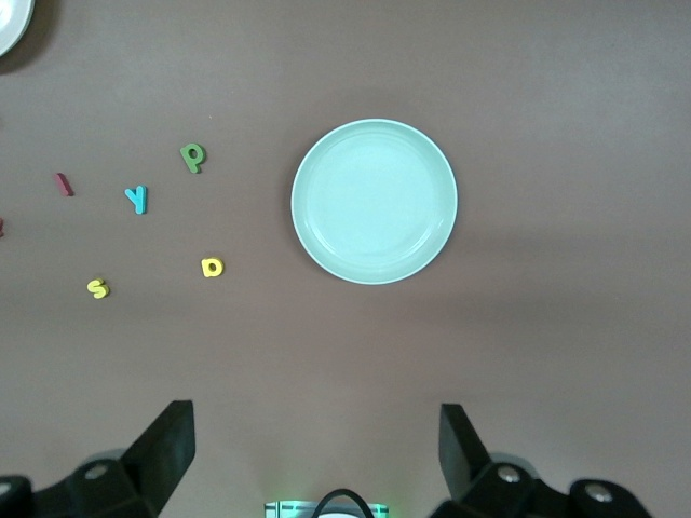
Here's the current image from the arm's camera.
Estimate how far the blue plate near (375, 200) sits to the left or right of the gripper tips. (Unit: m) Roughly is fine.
Right 0.05 metres.

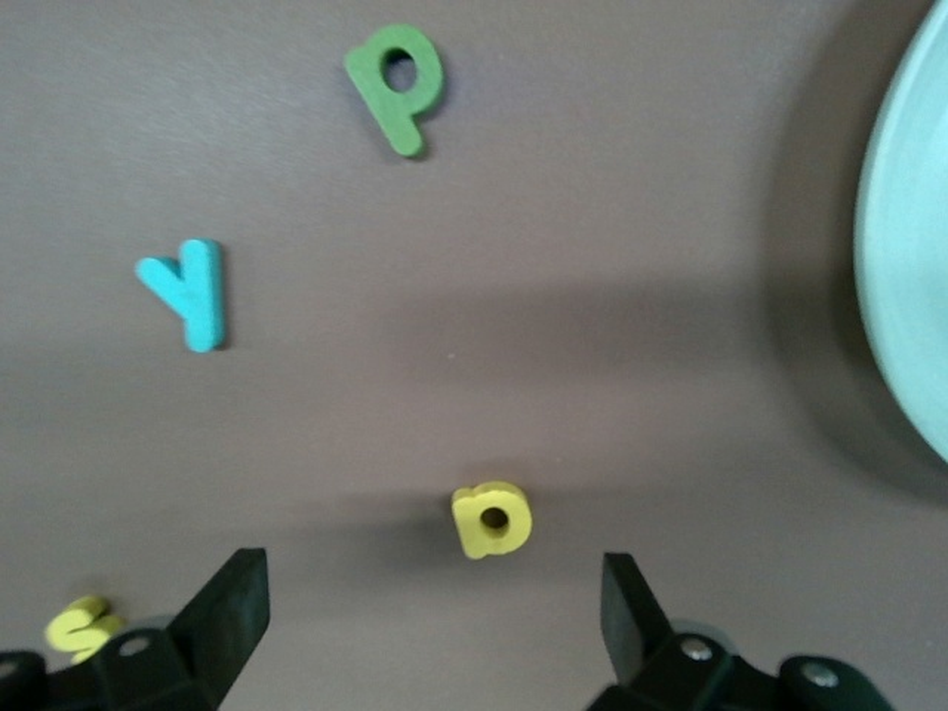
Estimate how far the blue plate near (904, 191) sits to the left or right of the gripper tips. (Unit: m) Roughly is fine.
Right 0.13 metres.

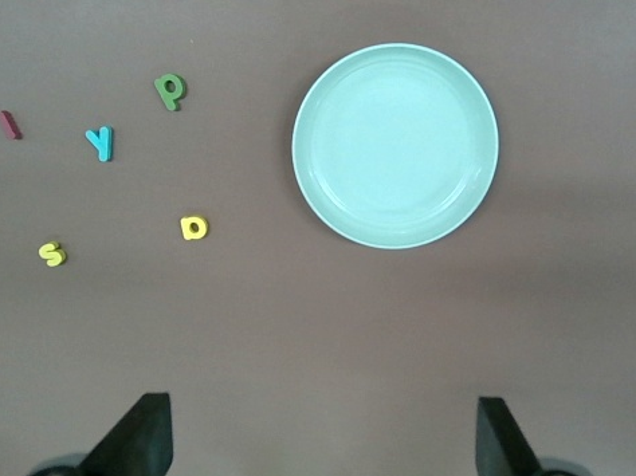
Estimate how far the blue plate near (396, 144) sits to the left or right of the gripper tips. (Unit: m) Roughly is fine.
Right 0.05 metres.

